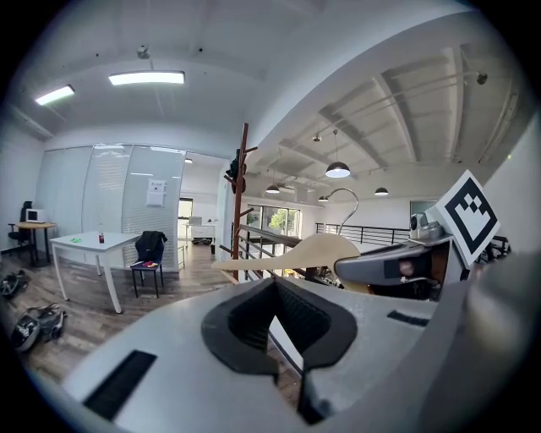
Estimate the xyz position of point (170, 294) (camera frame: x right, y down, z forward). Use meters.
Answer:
(-1.422, 1.113, 1.338)

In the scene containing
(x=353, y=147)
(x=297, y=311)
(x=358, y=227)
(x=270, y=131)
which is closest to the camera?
(x=297, y=311)

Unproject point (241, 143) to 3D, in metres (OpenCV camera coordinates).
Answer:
(-0.189, -0.447, 0.719)

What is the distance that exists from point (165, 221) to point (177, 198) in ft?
1.586

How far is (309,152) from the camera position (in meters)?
4.077

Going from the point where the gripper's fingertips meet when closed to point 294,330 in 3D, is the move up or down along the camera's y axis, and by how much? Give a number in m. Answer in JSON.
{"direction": "down", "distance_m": 0.028}

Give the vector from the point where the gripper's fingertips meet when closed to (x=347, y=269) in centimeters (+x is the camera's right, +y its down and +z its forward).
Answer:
(8.2, 1.1, 2.2)

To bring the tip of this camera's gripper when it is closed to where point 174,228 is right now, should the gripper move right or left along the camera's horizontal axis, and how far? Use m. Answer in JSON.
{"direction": "left", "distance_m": 1.841}

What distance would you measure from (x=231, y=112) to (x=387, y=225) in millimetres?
6694

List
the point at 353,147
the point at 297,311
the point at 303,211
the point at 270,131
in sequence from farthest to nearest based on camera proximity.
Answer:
the point at 303,211 → the point at 353,147 → the point at 270,131 → the point at 297,311

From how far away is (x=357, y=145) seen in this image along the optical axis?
126.23 inches

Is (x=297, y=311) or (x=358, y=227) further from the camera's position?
(x=358, y=227)

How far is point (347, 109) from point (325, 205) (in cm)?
537.8

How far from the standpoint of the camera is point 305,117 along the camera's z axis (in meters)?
1.088

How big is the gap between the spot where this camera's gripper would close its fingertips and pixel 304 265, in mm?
69

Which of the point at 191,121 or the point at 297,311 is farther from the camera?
the point at 191,121

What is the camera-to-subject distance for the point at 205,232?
470.3 cm

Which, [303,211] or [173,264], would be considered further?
[303,211]

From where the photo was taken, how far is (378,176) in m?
4.475

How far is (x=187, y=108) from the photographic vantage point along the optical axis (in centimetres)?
196.7

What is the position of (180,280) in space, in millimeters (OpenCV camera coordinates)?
(-1572, 1119, 1784)

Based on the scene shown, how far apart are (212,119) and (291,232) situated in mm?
6111

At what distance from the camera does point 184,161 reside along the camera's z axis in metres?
2.139

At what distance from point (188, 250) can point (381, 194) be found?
6.962 meters

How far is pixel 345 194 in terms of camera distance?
583.4cm

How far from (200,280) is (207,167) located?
4241mm

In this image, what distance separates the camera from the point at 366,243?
5.001 m
